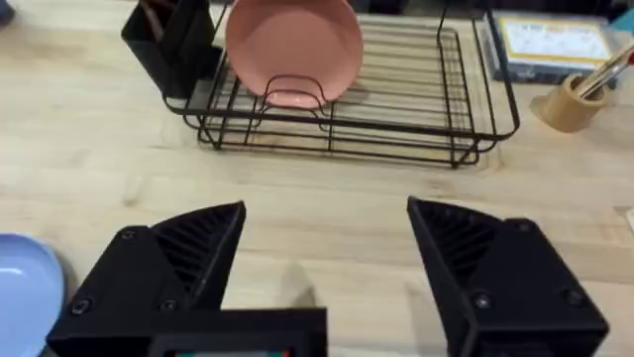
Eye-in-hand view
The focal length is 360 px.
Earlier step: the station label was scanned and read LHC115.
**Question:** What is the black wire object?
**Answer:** It is a dish drying rack.

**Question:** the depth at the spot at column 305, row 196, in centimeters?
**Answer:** 45.1 cm

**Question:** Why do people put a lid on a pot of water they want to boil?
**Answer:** A lid keeps the heat in, so the water boils sooner.

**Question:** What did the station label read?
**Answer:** LHC115

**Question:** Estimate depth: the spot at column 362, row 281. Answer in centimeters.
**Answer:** 40.0 cm

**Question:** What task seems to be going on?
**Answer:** The gripper seems to be used for placing plates in a dish rack.

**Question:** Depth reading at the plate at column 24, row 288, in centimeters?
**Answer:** 38.5 cm

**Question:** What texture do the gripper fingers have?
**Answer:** The black gripper fingers have a row of slanted ridges.

